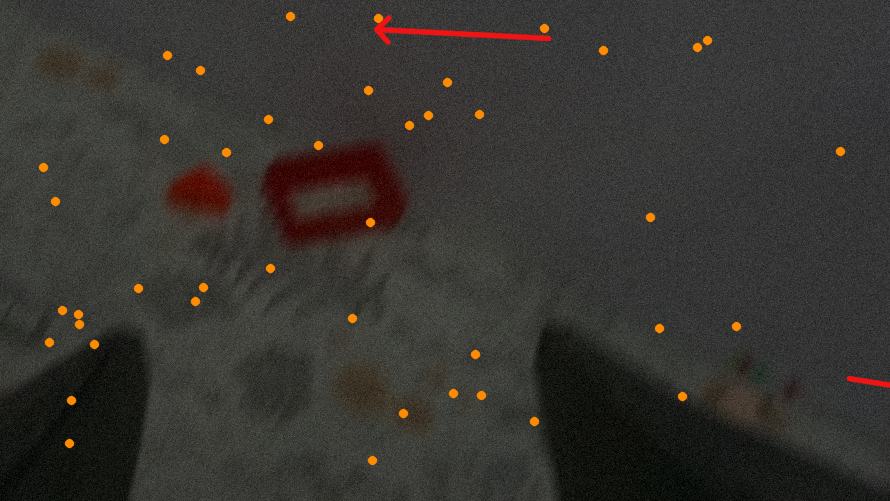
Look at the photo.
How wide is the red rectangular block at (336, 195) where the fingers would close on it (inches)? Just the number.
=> 2.7
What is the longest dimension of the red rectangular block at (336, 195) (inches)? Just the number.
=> 4.2
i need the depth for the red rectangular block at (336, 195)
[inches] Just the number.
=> 28.0
